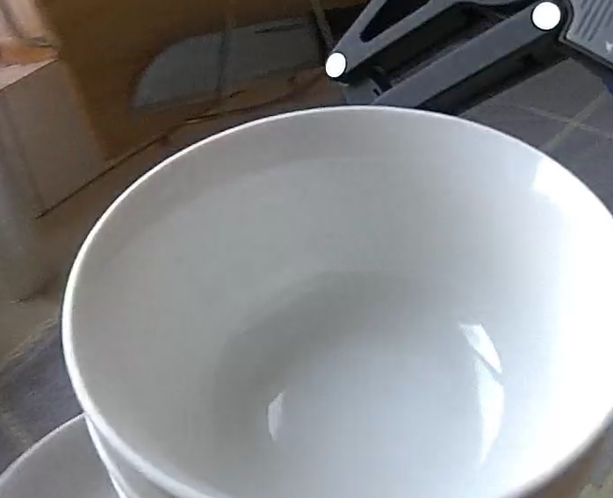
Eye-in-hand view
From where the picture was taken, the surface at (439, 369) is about 6.1 inches away.
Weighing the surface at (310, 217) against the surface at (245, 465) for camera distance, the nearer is the surface at (245, 465).
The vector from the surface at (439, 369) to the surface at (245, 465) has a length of 2.1 inches.
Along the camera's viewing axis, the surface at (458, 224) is 6.1 inches out.
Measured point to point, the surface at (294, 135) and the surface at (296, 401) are 2.5 inches apart.
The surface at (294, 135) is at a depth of 6.2 inches.
